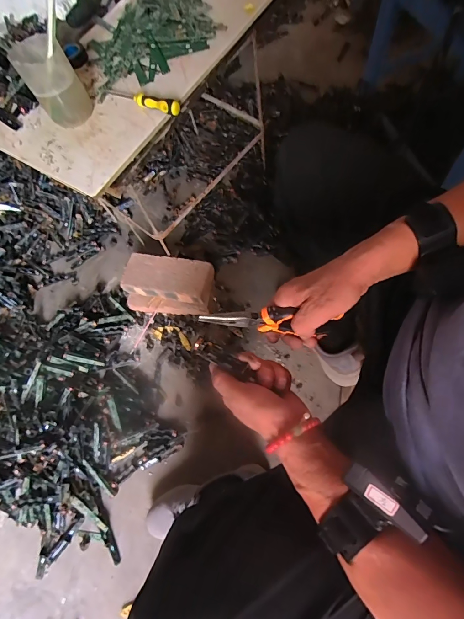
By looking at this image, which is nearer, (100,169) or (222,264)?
(100,169)

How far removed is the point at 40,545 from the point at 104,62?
0.946 meters

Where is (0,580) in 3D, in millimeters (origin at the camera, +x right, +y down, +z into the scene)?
(-470, 549, 704)

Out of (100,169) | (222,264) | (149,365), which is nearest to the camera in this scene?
(100,169)

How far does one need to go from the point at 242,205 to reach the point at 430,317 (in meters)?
0.716

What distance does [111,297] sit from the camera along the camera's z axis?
92.4cm

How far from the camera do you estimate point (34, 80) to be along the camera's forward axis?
507 mm

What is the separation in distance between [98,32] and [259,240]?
1.773ft

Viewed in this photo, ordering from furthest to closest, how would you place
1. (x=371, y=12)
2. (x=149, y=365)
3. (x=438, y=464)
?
(x=371, y=12)
(x=149, y=365)
(x=438, y=464)

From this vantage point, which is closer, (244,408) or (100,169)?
(244,408)

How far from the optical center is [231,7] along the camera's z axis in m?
0.649

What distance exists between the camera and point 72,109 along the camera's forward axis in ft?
1.842

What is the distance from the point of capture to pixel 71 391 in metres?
0.797

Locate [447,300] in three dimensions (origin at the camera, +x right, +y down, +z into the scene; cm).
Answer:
(20.2, -0.8, 32.6)

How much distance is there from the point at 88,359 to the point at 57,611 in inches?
19.54

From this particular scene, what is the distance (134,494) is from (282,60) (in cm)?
125.8

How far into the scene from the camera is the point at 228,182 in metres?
1.019

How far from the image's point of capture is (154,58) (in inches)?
23.55

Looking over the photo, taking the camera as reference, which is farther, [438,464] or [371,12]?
[371,12]

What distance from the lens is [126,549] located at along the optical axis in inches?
27.78

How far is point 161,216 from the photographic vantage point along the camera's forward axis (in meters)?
1.022

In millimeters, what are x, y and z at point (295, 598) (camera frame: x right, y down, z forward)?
(51, 230, 276)

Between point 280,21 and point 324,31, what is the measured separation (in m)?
0.146
